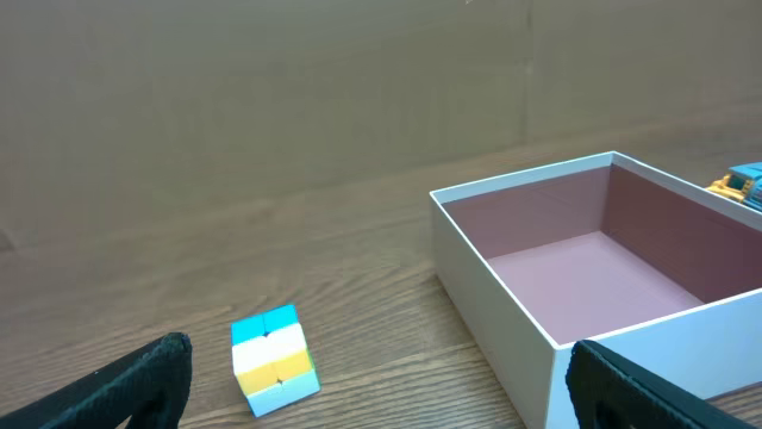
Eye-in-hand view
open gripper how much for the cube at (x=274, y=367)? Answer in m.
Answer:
0.048m
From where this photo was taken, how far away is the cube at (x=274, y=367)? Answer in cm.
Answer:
26.0cm
